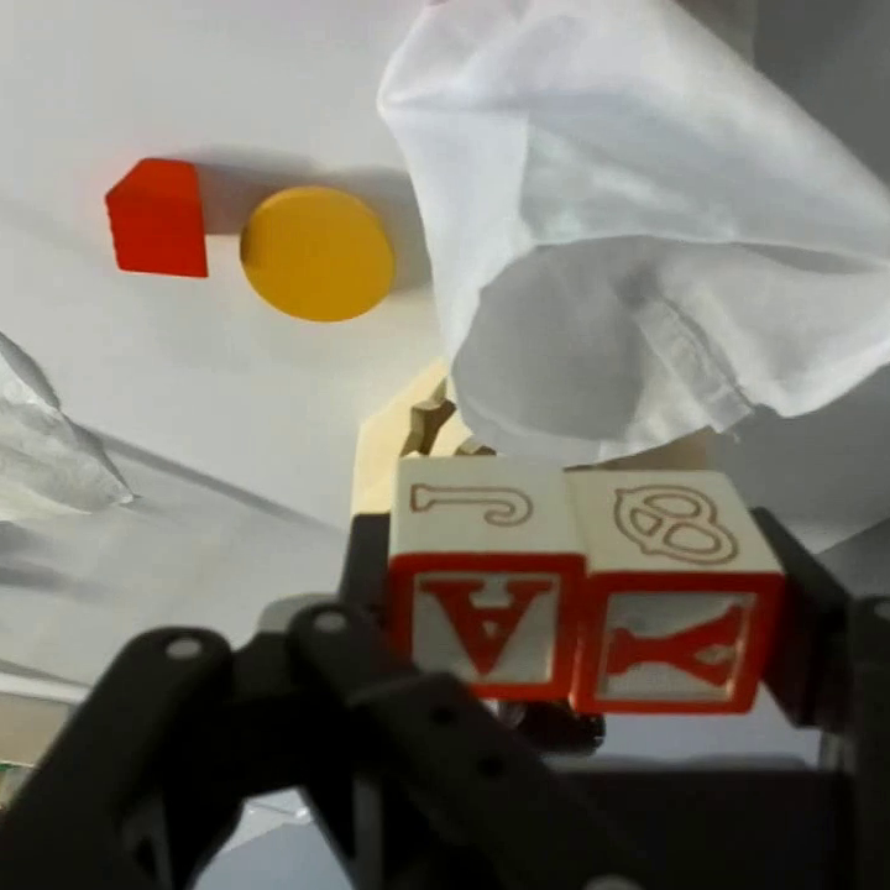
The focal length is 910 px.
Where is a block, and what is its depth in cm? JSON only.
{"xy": [682, 589], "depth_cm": 13.9}
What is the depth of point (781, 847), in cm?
8.5
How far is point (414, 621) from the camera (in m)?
0.142
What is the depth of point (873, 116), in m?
0.372
